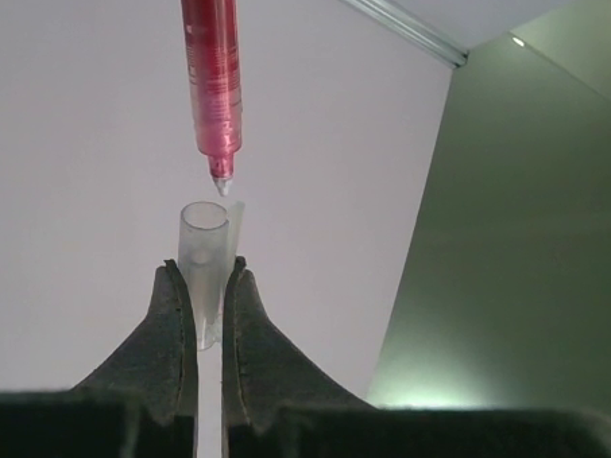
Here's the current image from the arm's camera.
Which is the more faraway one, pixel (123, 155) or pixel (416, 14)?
pixel (416, 14)
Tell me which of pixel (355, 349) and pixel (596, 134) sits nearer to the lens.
pixel (355, 349)
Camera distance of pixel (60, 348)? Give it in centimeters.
71.2
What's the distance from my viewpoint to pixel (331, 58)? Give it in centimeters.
93.0
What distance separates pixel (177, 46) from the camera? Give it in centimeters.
81.8
